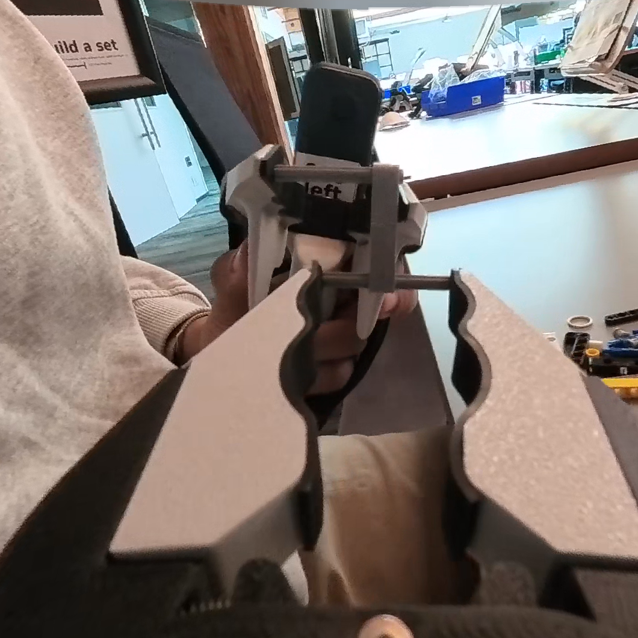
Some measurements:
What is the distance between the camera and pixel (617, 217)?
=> I'd say 48.3 cm.
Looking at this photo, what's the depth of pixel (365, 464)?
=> 32.1 cm, roughly.
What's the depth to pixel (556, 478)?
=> Its depth is about 6.8 cm.
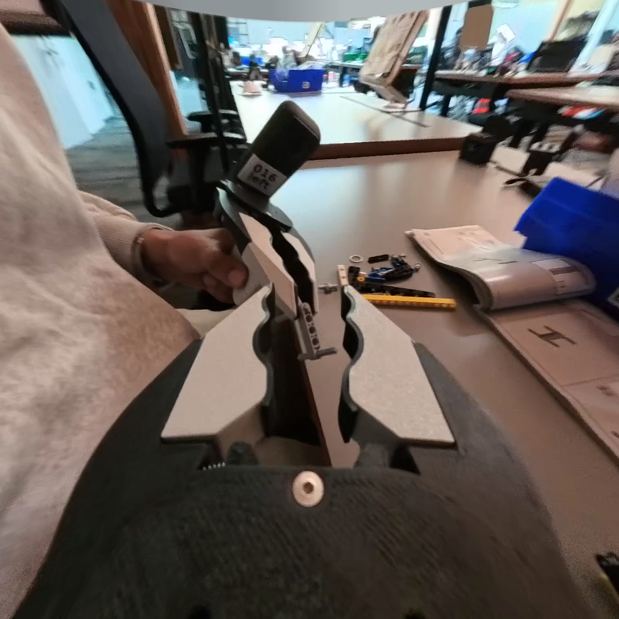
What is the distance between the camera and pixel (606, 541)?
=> I'd say 14.9 cm.
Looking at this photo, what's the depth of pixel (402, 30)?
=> 95.3 cm, roughly.
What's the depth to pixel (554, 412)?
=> Its depth is about 20.3 cm.
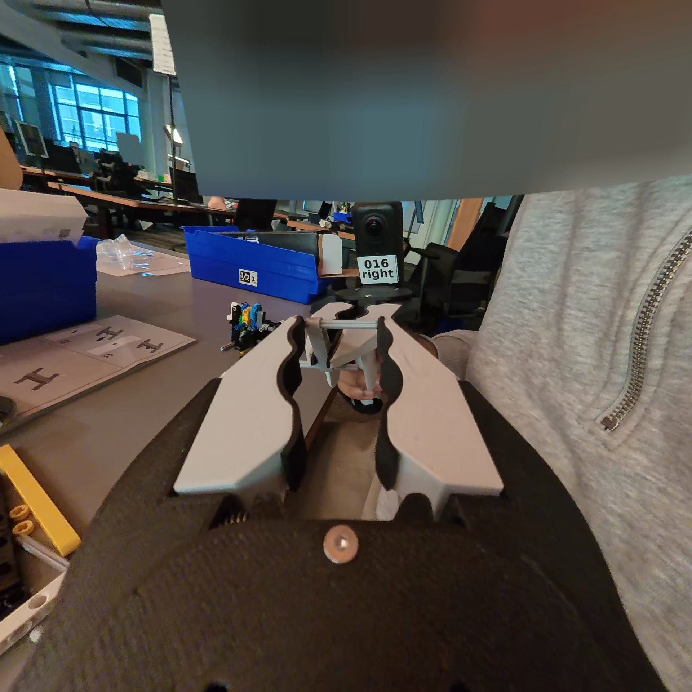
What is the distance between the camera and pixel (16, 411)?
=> I'd say 21.3 cm.
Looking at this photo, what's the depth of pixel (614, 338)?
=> 14.8 cm, roughly.
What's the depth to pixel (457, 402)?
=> Its depth is about 8.5 cm.
